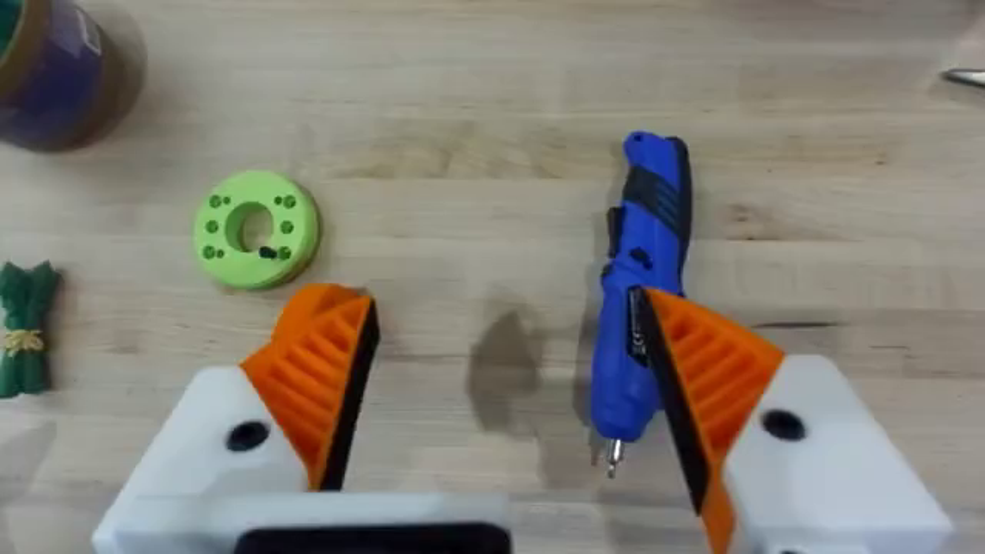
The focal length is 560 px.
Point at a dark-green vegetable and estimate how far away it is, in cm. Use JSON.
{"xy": [28, 322], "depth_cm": 41.8}
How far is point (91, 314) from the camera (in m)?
0.431
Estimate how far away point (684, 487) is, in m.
0.373
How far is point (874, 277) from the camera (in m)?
0.384
